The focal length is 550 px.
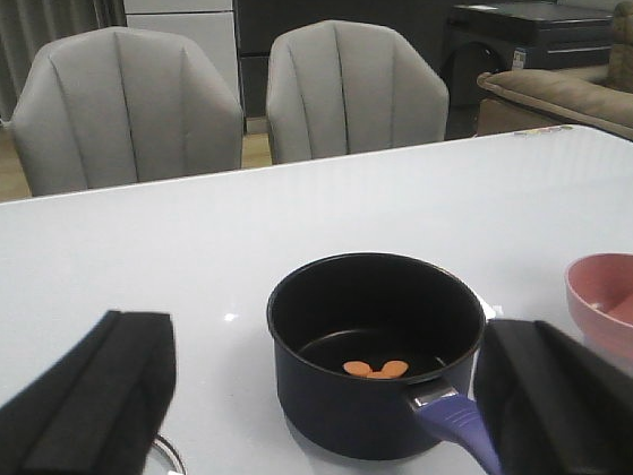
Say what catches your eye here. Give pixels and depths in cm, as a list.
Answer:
- pot (375, 356): 50.6 cm

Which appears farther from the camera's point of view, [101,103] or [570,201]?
[101,103]

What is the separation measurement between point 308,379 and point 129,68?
1128mm

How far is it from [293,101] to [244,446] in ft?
3.365

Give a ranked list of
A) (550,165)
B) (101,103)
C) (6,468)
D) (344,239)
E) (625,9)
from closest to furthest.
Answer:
(6,468)
(344,239)
(550,165)
(101,103)
(625,9)

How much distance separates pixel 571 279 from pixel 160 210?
1.783 feet

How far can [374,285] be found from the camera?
513 mm

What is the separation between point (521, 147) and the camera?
1024mm

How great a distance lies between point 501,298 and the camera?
0.594 metres

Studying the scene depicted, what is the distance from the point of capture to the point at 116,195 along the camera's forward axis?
85.3 cm

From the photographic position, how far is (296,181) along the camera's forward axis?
0.889 metres

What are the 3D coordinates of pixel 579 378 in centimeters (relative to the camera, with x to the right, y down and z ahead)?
(4.0, 2.2, 8.6)

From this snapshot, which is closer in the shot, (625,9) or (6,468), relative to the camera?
(6,468)

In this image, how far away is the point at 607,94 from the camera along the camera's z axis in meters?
1.565

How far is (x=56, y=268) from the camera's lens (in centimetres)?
66.7

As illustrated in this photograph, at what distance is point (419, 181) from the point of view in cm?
88.4

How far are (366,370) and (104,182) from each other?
1031 mm

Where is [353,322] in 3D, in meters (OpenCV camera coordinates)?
(0.036, 0.082, 0.534)
